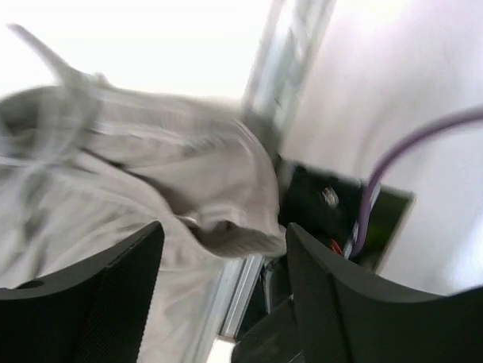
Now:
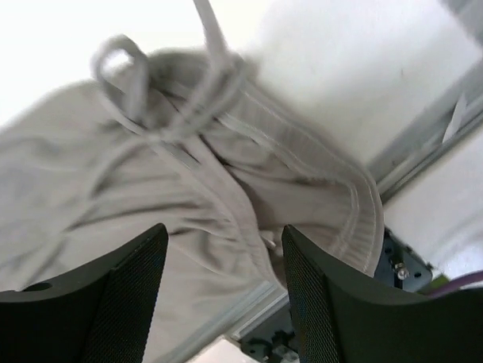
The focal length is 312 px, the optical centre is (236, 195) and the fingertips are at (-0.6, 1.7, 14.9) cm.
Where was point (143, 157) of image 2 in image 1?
[51, 188]
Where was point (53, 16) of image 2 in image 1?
out of view
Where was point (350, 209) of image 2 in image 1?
[248, 158]
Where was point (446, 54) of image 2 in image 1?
out of view
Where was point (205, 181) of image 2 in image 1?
[112, 188]
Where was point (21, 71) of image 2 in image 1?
out of view
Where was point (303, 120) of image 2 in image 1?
[155, 98]
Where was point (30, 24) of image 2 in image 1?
out of view
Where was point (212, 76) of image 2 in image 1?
[64, 95]
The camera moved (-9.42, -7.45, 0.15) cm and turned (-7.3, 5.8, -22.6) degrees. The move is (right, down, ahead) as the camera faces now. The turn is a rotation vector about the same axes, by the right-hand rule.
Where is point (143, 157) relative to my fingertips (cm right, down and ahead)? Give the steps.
Same point in image 1: (51, 188)
Lens distortion: small
Corrected for the turn = (51, 188) rotated by (7.3, -5.8, 22.6) degrees = (28, 63)
Shift in x = 28 - 143 = -115 px
Pixels from centre = 28 - 236 = -208 px
Depth = (focal length · move right - pixels from centre · move ahead) / shift = (312 · (-9.42) - (-208) · 0.15) / (-115) = (-2939.04 - (-31.2)) / (-115) = -2907.84 / (-115) = 25.3 cm
Right of the camera = (x - centre x) · depth / focal length = (143 - 236) · 25.3 / 312 = -7.5 cm
Down from the camera = (y - centre y) · depth / focal length = (157 - 195) · 25.3 / 312 = -3.1 cm
From the fingertips = (right, down, depth) - fingertips = (-7.5, -3.1, 25.3) - (-0.6, 1.7, 14.9) = (-6.9, -4.8, 10.4) cm
Between the fingers? no
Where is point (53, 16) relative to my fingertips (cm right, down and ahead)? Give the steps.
Same point in image 1: out of view, so can't triangulate
Depth by eye ≈ 20.8 cm
Right of the camera ≈ -12.4 cm
Down from the camera ≈ -12.1 cm
From the fingertips = (right, down, depth) - fingertips = (-12.4, -12.1, 20.8) - (-0.6, 1.7, 14.9) = (-11.8, -13.8, 5.9) cm
Between the fingers? no
